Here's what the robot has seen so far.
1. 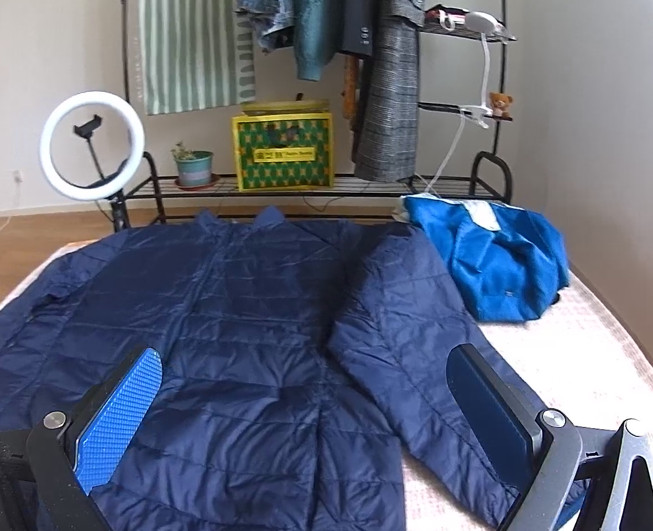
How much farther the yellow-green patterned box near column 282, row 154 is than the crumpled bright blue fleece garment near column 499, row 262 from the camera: 59.4 cm.
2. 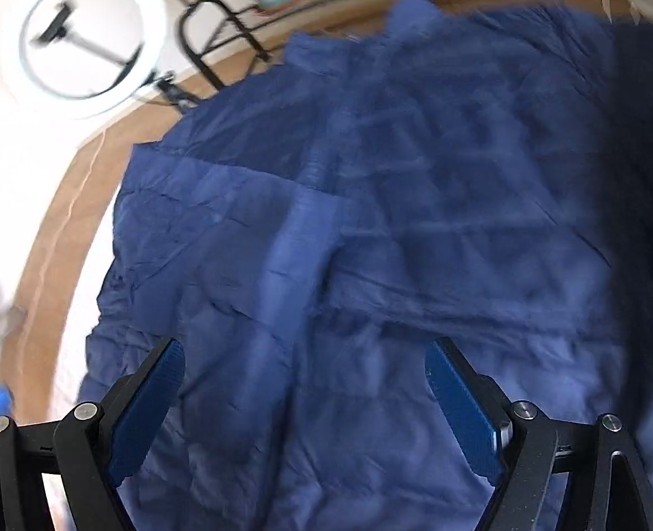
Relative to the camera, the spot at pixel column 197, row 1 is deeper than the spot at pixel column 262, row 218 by 48.7 cm.
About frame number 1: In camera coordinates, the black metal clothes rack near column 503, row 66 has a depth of 95.2 cm.
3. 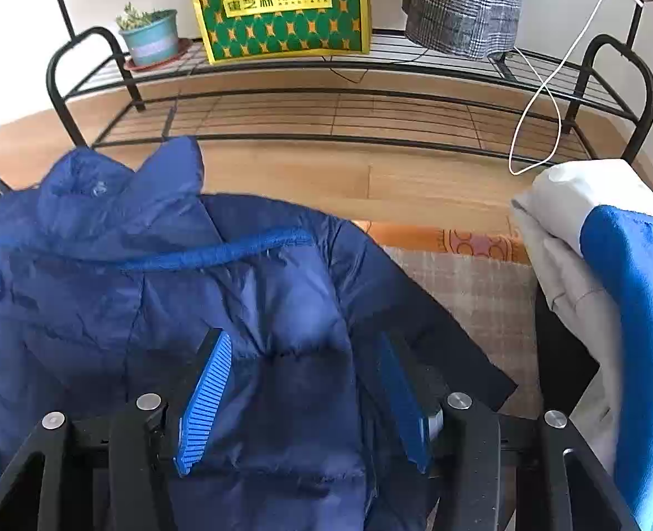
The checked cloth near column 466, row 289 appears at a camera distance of 20.0 cm.
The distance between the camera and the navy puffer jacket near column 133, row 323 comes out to 17.3 cm.
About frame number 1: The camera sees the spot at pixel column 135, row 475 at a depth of 21.1 cm.
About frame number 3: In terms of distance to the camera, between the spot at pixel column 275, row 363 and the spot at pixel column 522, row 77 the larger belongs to the spot at pixel column 522, row 77.
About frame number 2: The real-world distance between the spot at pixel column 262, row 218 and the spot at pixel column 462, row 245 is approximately 14.8 cm.
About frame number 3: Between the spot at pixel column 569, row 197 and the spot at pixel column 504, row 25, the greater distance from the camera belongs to the spot at pixel column 504, row 25.
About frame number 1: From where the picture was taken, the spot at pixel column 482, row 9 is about 107.9 cm away.
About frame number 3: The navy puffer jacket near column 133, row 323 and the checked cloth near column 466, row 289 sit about 20.2 cm from each other.
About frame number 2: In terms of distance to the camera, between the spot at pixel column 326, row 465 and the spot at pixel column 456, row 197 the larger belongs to the spot at pixel column 456, row 197.
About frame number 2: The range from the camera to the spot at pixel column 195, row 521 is 16.8 cm.
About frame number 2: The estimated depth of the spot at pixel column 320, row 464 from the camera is 15.5 cm.
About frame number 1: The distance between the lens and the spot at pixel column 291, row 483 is 23.5 cm.
